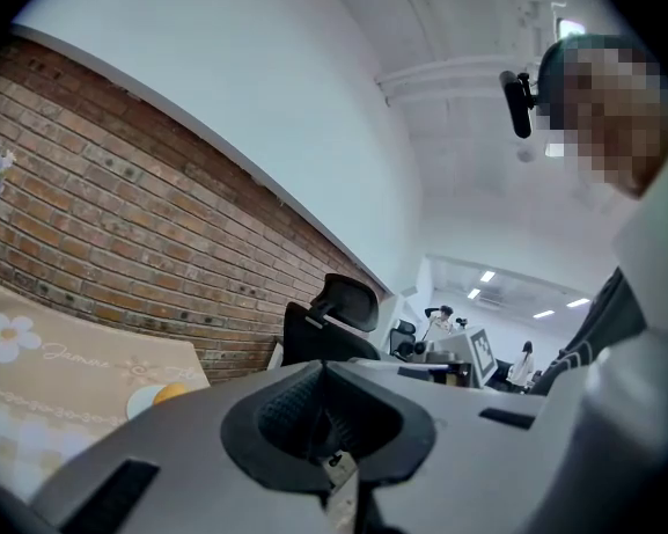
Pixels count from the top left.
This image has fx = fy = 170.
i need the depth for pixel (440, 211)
around 2590 millimetres
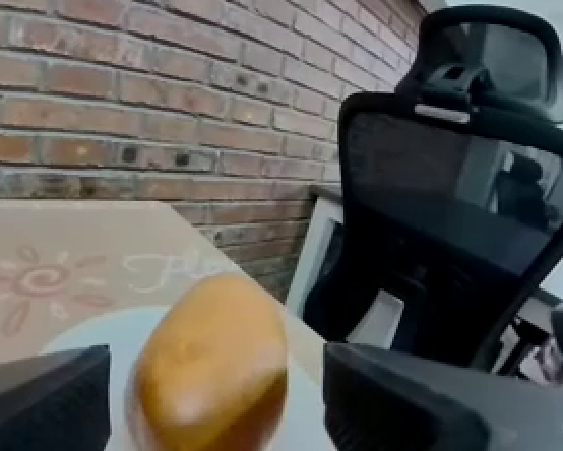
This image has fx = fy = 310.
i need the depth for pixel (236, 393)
around 85 millimetres
